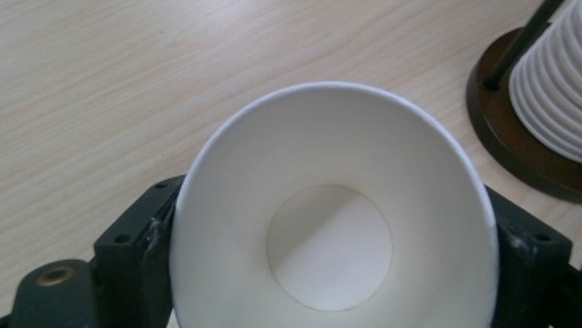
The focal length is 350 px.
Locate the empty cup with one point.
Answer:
[334,246]

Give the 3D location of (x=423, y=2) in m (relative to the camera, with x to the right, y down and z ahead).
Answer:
(0.085, -0.104, 0.226)

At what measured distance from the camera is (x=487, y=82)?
18.0 cm

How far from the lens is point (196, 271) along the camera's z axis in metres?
0.081

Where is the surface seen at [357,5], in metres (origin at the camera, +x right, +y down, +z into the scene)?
(0.043, -0.101, 0.224)

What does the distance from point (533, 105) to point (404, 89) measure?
0.199 ft

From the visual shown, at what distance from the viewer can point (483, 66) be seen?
188 millimetres

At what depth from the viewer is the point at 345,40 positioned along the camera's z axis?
0.211m

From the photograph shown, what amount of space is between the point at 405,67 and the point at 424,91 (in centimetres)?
1.9

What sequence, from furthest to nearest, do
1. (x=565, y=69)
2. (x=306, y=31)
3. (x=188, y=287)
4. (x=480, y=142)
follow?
1. (x=306, y=31)
2. (x=480, y=142)
3. (x=565, y=69)
4. (x=188, y=287)

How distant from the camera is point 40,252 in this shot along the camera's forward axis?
0.504 ft

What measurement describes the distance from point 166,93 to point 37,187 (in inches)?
3.17

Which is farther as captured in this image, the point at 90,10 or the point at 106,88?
the point at 90,10

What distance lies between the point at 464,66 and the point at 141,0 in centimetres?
20.5

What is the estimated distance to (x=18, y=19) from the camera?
21.6 centimetres

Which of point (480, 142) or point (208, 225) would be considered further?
point (480, 142)

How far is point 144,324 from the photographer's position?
0.066 meters

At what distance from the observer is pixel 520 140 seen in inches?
6.67
